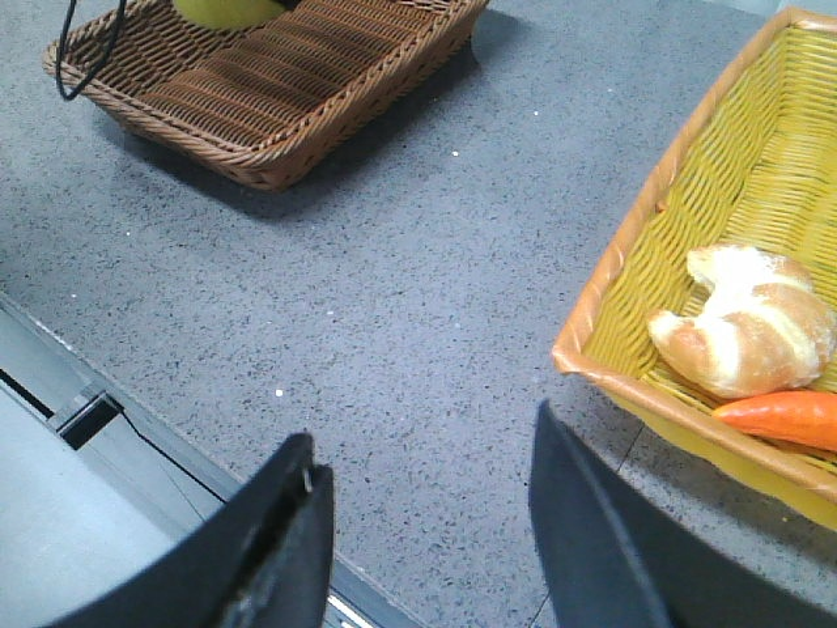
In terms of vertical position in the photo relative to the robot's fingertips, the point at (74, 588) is further down.
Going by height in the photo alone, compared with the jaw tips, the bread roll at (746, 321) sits higher.
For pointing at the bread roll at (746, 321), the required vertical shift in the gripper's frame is down.
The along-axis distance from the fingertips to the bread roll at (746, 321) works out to 19.8 centimeters.
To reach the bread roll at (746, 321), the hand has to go right.
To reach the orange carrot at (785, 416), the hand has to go right.
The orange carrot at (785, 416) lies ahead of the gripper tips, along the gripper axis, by 17.0 centimeters.
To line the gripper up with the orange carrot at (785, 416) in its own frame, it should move 17.0 centimeters to the right and 8.8 centimeters down.
